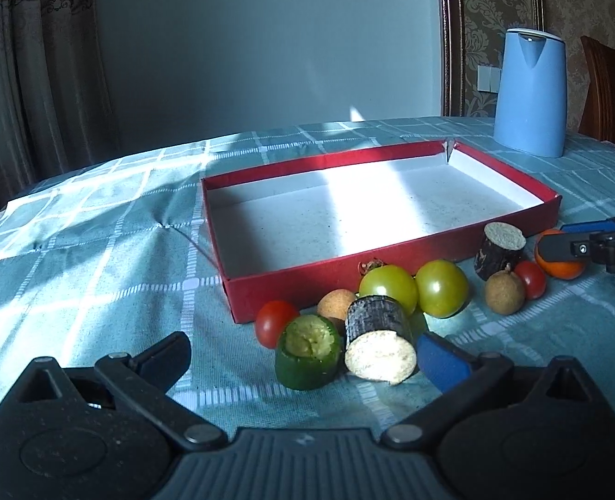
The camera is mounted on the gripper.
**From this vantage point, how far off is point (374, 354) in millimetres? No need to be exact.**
roughly 152 millimetres

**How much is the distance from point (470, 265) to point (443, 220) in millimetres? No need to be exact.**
roughly 77 millimetres

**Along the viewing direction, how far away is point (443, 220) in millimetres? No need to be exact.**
roughly 306 millimetres

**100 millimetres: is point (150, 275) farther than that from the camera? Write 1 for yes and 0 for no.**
1

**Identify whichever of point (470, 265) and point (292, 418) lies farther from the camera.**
point (470, 265)

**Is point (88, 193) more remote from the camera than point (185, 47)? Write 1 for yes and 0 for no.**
0

